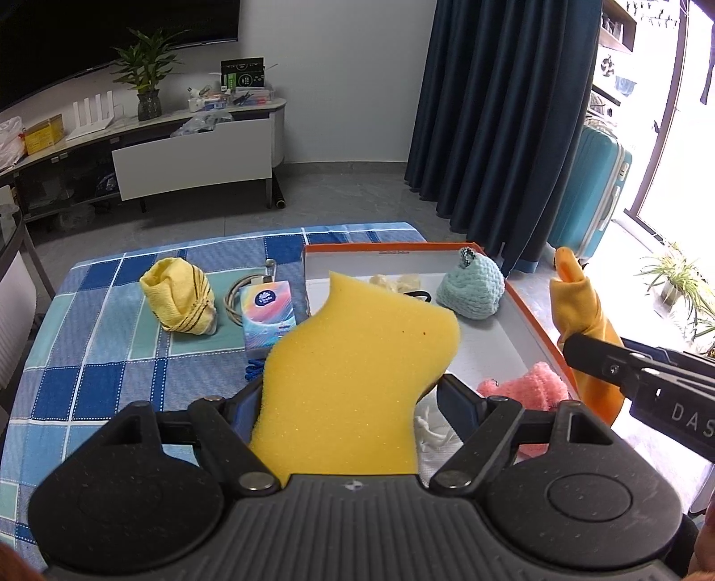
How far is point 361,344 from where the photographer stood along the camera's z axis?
13.1cm

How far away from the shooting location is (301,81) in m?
1.303

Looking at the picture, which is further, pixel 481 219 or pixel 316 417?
pixel 481 219

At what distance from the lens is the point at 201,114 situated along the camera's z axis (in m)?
0.984

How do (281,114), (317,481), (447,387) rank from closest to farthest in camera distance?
1. (317,481)
2. (447,387)
3. (281,114)

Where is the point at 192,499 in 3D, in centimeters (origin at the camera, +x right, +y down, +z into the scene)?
(-3.2, 3.8, 5.1)

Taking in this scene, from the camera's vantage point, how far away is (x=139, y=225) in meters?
1.193

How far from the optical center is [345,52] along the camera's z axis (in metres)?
1.246

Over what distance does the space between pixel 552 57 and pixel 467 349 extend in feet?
3.293

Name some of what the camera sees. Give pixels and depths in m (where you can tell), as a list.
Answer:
- teal knitted pouch [472,291]: 0.344 m
- cream scrunchie [398,282]
- white cloth [431,427]
- coiled cable [237,295]
- rolled yellow towel [179,302]: 0.306 m
- yellow sponge [358,380]: 0.121 m

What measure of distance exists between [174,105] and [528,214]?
1.464 m

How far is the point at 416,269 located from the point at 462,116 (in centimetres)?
107.7

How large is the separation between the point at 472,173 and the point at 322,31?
3.157 ft

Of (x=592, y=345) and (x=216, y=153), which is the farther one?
(x=216, y=153)

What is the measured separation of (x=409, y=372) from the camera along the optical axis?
125 mm

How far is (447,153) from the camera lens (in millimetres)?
1372

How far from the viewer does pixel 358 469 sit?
9.8cm

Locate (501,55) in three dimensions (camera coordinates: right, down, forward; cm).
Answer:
(50.8, -87.1, 83.9)
